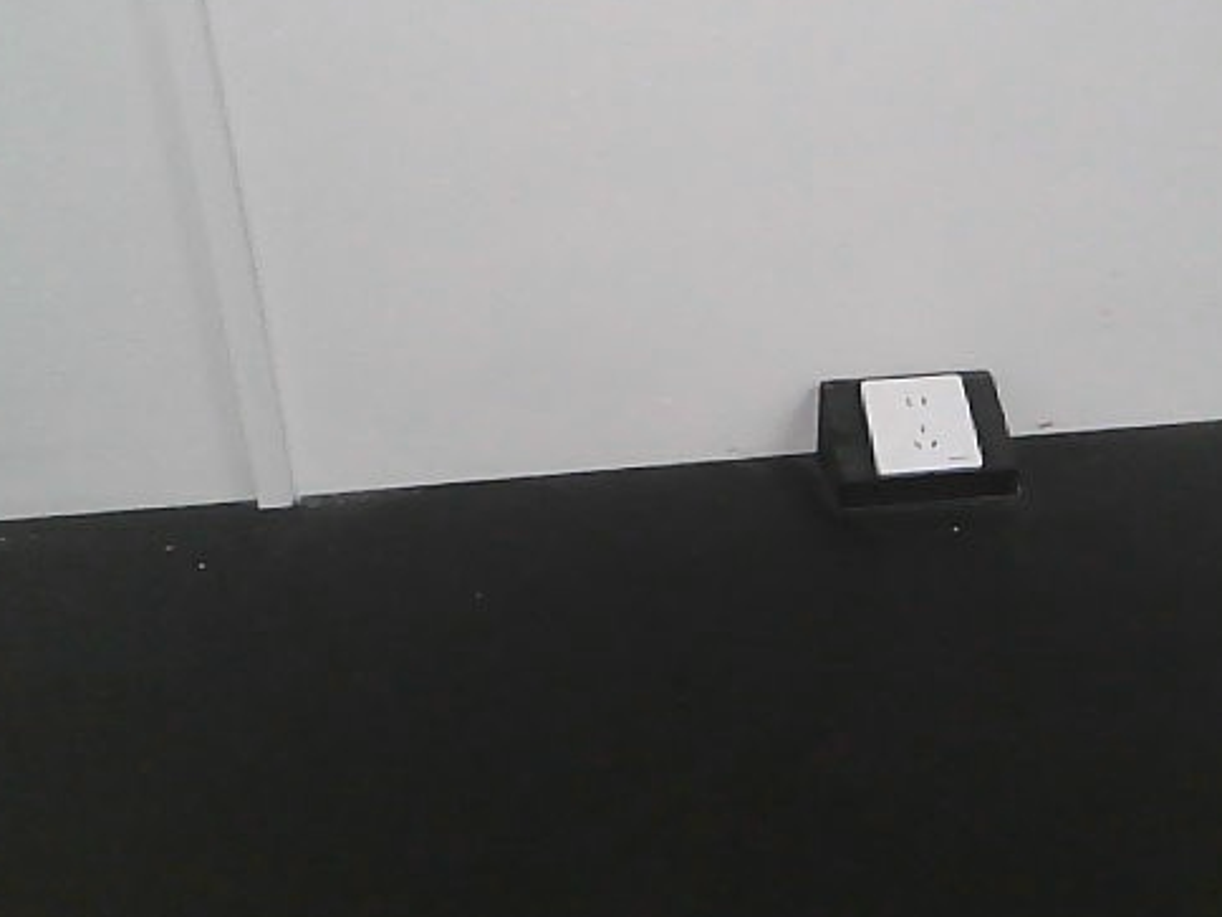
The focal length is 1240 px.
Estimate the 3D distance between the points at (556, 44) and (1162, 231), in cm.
50.8
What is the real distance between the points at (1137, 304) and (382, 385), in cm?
62.0
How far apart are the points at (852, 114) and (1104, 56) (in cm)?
20.1
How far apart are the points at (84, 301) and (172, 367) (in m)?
0.076
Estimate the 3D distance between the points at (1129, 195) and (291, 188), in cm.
64.5
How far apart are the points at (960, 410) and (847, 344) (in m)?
0.106
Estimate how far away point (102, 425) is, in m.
0.950
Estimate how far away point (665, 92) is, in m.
0.910
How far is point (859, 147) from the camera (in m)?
0.948
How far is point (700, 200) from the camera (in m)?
0.948
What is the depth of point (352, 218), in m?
0.910
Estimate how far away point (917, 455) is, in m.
0.974
